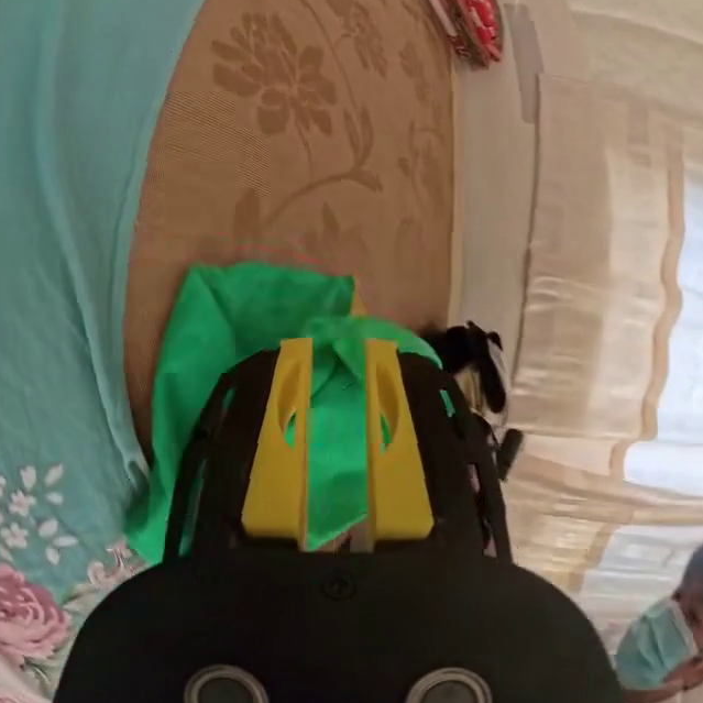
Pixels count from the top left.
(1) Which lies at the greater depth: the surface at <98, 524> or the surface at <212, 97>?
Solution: surface at <212, 97>
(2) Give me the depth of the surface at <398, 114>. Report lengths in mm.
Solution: 513
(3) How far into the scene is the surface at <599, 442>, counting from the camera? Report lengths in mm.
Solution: 1060
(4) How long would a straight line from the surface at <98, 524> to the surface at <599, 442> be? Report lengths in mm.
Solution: 1581
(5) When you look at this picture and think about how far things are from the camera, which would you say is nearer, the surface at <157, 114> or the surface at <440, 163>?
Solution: surface at <157, 114>
